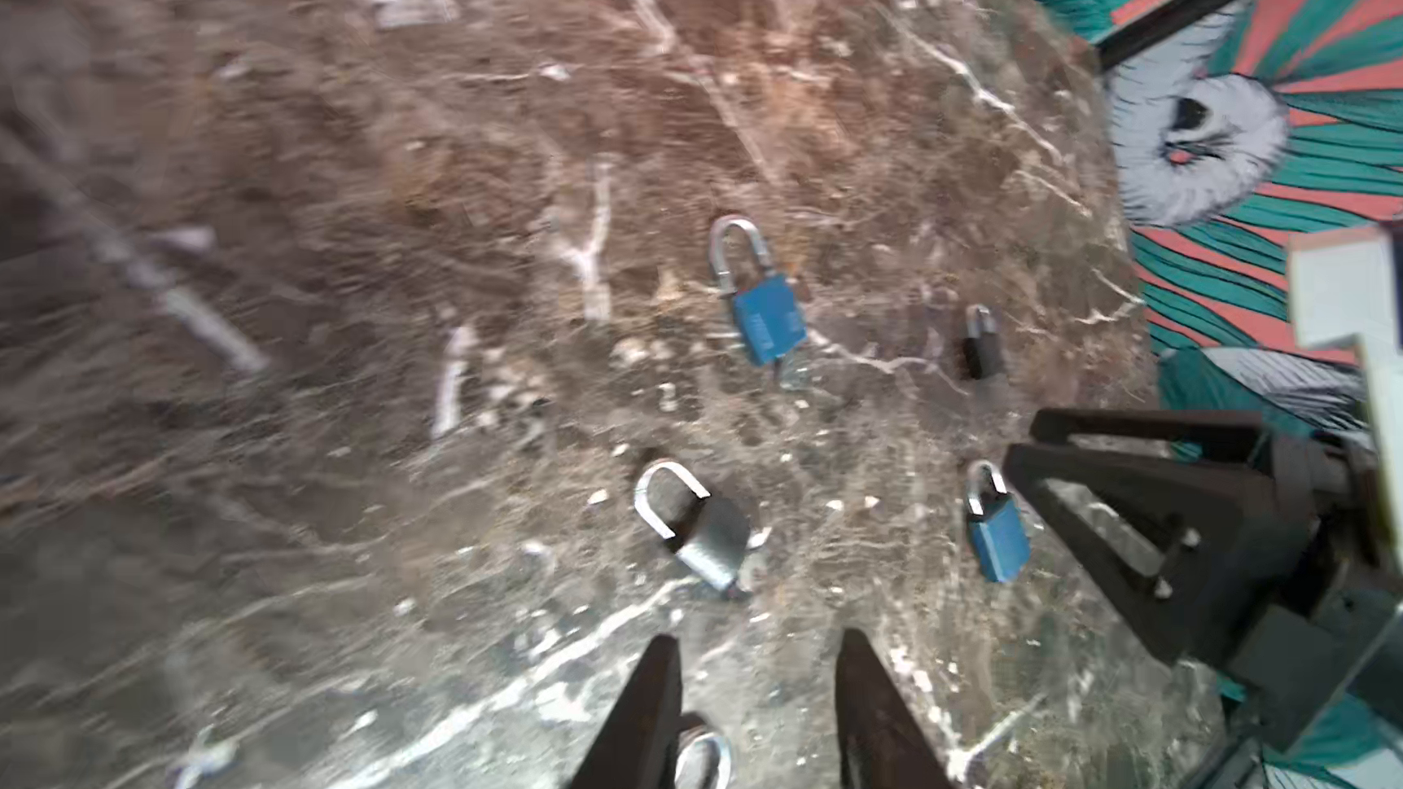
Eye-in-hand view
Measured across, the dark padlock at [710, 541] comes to 3 cm.
